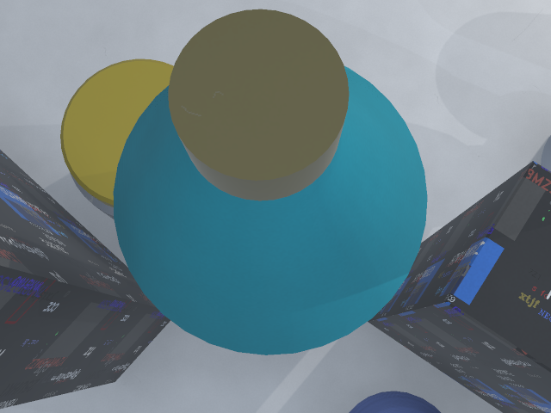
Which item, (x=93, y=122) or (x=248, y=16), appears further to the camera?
(x=93, y=122)

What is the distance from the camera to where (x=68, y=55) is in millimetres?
447

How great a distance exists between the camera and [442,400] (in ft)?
1.313

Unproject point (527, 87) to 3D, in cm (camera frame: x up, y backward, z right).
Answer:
(7.8, -43.8, 16.4)

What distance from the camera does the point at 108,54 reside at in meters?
0.447

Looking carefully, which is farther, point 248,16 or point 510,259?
point 510,259

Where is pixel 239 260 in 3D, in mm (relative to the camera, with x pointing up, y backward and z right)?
(-12, -147, -8)

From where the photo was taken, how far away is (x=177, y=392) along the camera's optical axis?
403 mm

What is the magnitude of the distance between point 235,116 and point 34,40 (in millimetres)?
385

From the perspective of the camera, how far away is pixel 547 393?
0.242 m

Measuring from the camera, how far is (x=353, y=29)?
0.448 metres

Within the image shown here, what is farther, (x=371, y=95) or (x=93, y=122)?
(x=93, y=122)

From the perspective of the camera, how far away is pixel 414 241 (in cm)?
18.0

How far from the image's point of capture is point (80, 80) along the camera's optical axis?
1.456 ft

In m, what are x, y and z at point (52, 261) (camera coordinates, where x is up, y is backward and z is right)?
(-0.018, -0.219, -0.072)

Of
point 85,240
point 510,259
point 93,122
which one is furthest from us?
point 85,240

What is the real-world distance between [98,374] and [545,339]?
0.746 feet

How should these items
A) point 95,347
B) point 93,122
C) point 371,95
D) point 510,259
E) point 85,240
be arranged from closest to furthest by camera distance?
point 371,95 → point 510,259 → point 95,347 → point 93,122 → point 85,240

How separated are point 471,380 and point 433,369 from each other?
0.176ft

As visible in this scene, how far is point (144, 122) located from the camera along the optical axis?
0.595 ft

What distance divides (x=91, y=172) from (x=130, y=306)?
0.227ft

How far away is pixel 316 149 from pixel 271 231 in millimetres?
33
